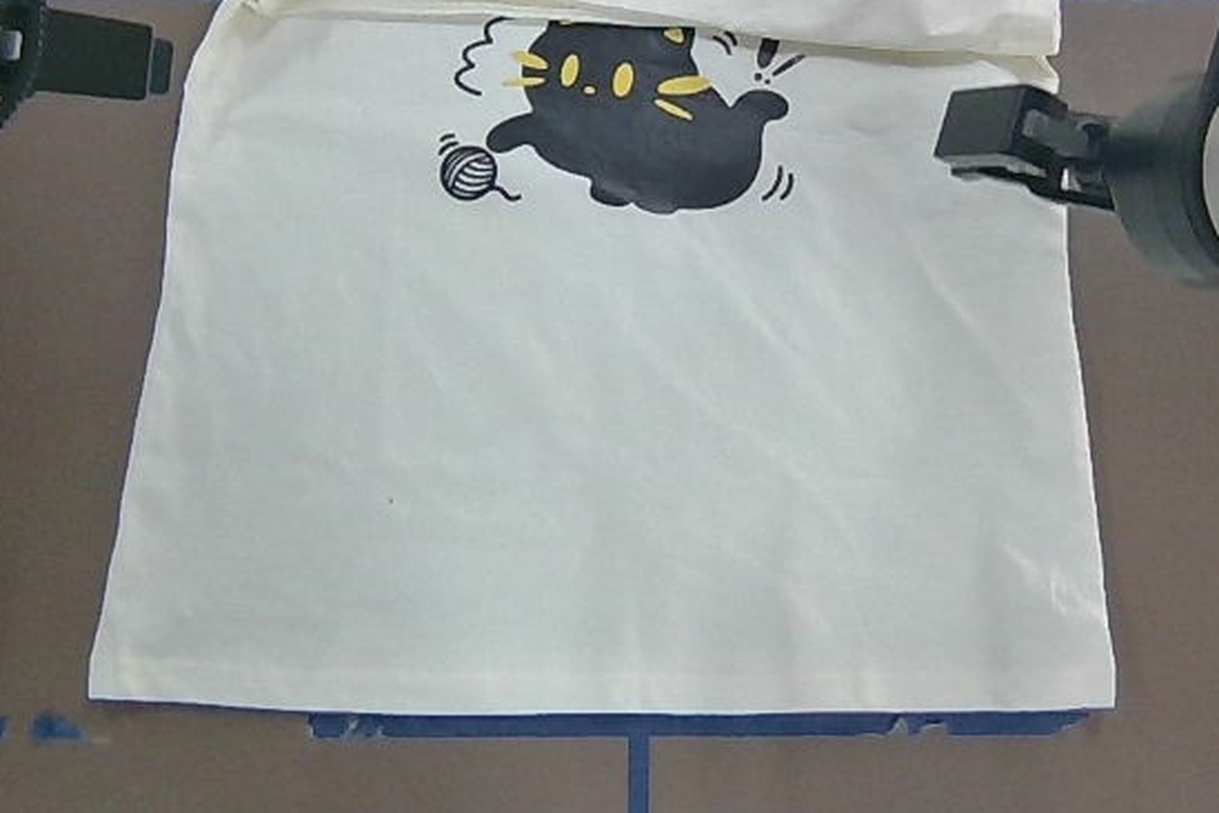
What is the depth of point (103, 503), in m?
0.790
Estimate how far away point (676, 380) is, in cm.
81.5
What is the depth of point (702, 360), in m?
0.821
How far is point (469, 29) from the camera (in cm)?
88.5
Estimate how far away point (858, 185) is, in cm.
85.1
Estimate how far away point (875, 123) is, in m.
0.864
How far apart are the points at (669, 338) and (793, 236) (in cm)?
8.8
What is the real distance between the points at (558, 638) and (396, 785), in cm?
10.2
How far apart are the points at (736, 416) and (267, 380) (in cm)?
24.7
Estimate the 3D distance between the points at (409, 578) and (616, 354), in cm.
15.4
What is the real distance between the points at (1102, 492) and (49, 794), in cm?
53.6
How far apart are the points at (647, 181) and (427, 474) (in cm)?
19.5
